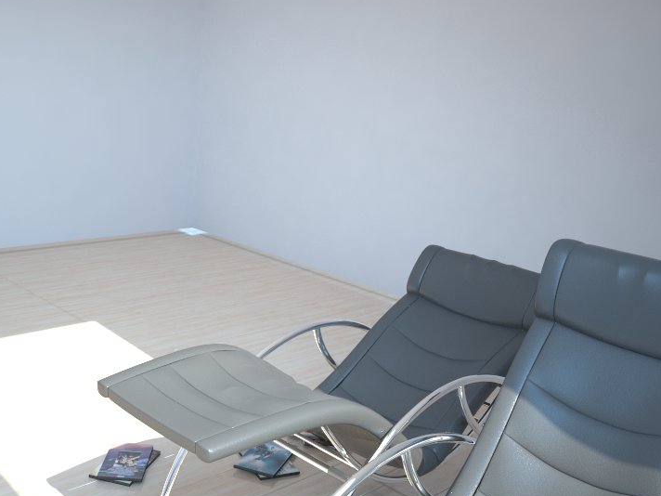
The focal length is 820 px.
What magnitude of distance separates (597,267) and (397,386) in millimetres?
1127

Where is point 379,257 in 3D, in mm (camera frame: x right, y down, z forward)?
(387, 76, 6605)

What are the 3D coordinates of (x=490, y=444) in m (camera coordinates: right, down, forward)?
(0.52, 0.64, 2.77)

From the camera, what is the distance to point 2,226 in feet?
22.2

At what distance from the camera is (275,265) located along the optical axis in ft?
23.8

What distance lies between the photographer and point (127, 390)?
2723mm

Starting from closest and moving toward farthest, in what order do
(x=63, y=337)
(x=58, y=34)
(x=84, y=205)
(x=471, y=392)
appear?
(x=471, y=392) → (x=63, y=337) → (x=58, y=34) → (x=84, y=205)

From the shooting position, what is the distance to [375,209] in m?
6.58

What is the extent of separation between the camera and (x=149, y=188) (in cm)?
776

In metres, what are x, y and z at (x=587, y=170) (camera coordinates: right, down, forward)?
(1.64, -0.50, 5.33)

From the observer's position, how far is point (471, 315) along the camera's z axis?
382 centimetres

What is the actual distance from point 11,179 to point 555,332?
17.1ft

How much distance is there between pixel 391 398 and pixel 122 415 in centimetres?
141

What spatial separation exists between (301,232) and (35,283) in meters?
2.28

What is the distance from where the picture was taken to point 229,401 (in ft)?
8.98

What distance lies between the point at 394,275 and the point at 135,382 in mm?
3922

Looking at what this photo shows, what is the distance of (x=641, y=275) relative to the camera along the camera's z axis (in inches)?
107

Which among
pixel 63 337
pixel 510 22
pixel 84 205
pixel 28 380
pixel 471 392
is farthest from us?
pixel 84 205

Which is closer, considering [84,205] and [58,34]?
[58,34]

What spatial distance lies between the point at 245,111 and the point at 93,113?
53.8 inches

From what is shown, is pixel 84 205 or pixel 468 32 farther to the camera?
pixel 84 205

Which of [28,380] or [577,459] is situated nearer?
[577,459]

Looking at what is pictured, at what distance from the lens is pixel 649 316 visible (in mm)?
2701
